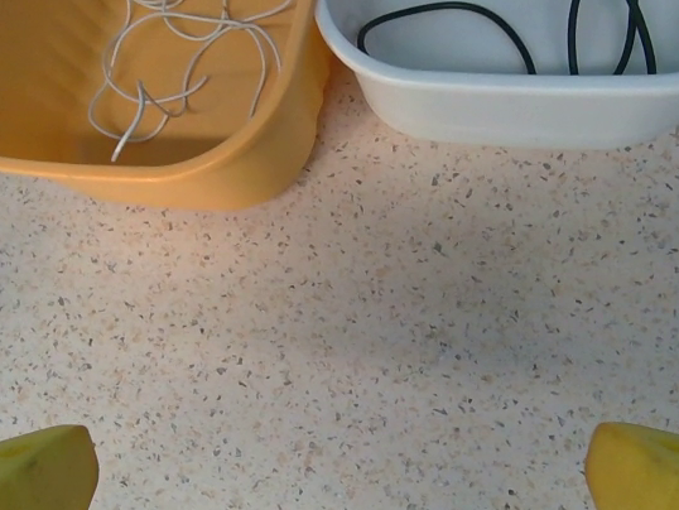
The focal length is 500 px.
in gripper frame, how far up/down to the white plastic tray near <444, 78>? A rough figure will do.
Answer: Up: 6 cm
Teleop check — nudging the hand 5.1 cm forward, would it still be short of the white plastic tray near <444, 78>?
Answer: Yes
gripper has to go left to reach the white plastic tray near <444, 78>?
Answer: No
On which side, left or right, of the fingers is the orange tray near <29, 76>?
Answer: Left
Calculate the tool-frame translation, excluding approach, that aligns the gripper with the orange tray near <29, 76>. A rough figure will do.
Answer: Left: 15 cm, up: 5 cm
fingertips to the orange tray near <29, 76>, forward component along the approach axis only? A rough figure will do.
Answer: 19 cm
